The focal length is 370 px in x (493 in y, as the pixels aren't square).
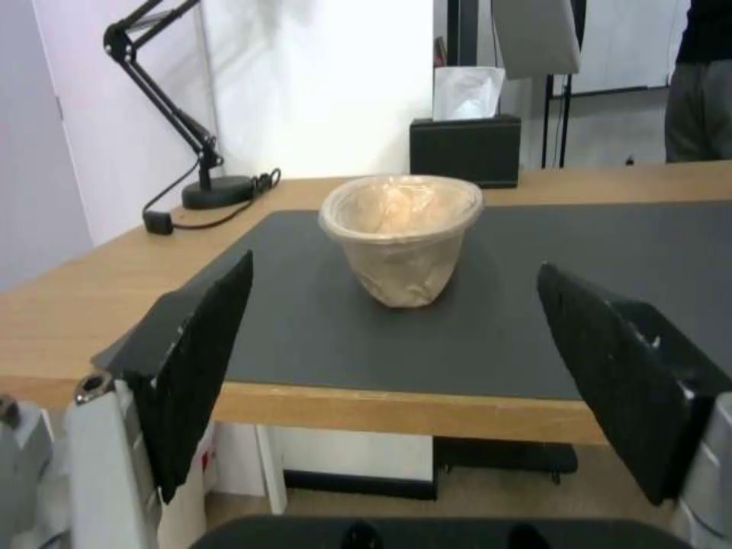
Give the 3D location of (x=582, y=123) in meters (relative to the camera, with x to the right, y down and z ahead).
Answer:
(1.588, -0.840, 2.693)

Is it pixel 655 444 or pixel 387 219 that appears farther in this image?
pixel 387 219

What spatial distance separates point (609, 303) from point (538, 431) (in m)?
0.174

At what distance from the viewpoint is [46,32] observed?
88.2 cm

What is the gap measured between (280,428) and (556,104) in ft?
7.958

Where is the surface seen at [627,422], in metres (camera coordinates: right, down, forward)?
(0.063, 0.026, 0.088)

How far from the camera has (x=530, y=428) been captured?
244mm

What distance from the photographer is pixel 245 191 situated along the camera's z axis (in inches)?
28.64

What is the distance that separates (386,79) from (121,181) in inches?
27.68

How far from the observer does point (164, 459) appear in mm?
78

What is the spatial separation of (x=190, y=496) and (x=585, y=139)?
2.966 m

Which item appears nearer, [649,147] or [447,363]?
[447,363]

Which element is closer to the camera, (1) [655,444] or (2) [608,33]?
(1) [655,444]

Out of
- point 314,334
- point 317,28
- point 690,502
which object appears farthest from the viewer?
point 317,28

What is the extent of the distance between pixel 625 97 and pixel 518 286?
2943 millimetres

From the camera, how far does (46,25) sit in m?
0.877

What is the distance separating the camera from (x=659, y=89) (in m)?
2.528

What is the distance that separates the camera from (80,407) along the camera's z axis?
0.227ft

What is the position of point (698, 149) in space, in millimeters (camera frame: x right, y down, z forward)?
(941, -270, 1042)

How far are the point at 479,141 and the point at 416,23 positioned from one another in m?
0.265

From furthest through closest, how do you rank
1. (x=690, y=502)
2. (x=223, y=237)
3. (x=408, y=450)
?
(x=408, y=450), (x=223, y=237), (x=690, y=502)

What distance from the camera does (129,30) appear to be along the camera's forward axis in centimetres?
69.0

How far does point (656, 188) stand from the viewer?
1.975 ft
